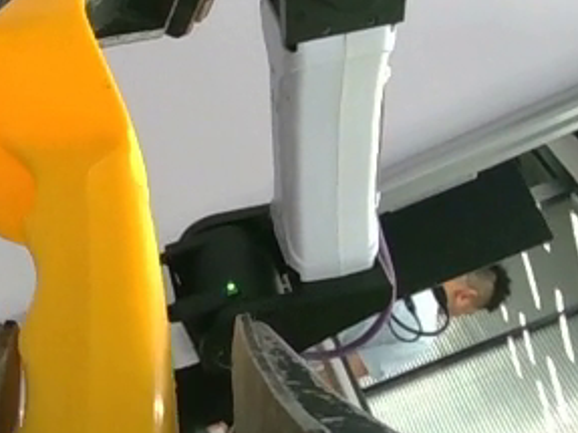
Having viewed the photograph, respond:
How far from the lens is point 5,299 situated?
944 mm

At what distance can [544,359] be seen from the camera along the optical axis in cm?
469.0

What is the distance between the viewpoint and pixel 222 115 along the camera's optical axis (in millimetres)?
876

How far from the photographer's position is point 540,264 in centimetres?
499.9

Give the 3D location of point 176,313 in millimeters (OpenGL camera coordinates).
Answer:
(-73, -61, -548)

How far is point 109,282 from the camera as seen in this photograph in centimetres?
14.0

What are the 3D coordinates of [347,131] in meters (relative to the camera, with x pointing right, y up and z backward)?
(0.028, 0.045, -0.477)

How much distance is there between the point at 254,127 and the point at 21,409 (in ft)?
2.573

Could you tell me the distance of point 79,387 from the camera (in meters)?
0.121

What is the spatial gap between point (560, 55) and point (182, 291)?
0.543 metres

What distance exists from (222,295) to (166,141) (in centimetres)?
36.1

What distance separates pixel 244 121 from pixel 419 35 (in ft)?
0.615

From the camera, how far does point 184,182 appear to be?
0.923 m

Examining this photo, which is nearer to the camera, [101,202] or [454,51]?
[101,202]

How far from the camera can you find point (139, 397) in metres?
0.121

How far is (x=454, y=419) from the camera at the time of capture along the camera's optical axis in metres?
4.657

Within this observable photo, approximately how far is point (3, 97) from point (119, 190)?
0.125 ft

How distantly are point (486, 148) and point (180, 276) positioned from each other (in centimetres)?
49.6

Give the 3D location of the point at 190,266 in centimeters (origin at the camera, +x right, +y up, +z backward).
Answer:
(-6.7, -3.3, -57.0)
